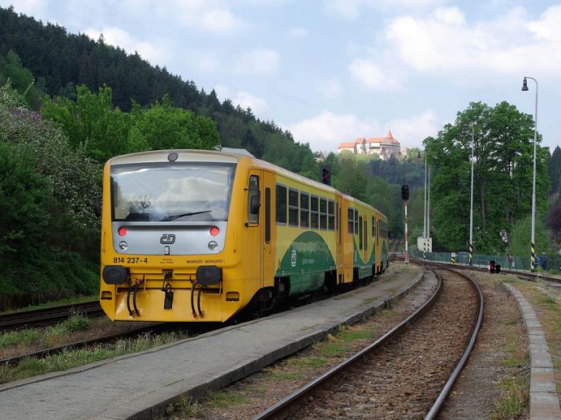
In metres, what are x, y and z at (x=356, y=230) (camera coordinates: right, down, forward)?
(2.54, 0.70, 26.73)

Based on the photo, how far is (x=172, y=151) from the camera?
14.6 metres

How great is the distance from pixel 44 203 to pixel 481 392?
20.8 metres

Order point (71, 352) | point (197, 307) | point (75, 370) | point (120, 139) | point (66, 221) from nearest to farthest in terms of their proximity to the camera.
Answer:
point (75, 370)
point (71, 352)
point (197, 307)
point (66, 221)
point (120, 139)

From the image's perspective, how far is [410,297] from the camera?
2624cm

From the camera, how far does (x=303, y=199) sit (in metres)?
18.7

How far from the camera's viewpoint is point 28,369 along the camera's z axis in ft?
34.0

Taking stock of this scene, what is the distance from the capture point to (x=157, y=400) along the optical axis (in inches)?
298

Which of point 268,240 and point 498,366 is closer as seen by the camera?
point 498,366

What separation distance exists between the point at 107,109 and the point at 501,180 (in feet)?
125

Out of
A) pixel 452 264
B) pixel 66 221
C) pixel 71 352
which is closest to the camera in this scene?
pixel 71 352

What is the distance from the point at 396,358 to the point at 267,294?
4229 millimetres

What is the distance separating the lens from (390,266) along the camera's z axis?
5577 cm

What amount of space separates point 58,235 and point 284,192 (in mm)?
14125

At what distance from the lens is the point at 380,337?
14.5m

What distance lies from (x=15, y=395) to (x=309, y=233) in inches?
469

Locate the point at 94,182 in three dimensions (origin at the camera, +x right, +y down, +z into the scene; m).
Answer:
(-7.92, -1.16, 34.01)

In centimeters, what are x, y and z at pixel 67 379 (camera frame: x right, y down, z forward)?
(-237, 189, 892)

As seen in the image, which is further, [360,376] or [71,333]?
[71,333]

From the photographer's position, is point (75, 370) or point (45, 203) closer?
point (75, 370)

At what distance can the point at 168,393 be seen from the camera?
7925 millimetres

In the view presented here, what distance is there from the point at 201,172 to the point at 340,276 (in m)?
10.5

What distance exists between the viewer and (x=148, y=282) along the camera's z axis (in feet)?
45.6
